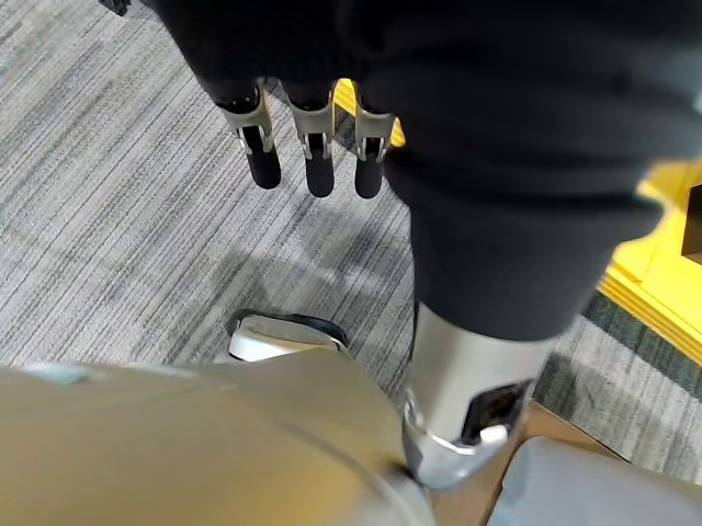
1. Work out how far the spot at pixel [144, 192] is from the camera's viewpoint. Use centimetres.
about 53.6 centimetres
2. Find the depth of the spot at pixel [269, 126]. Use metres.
about 0.150 metres
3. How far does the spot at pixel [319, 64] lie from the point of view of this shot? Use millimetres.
about 67 millimetres
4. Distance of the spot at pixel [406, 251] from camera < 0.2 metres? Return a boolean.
false
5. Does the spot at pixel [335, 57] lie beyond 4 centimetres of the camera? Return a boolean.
true
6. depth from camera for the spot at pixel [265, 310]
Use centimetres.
about 52.8 centimetres
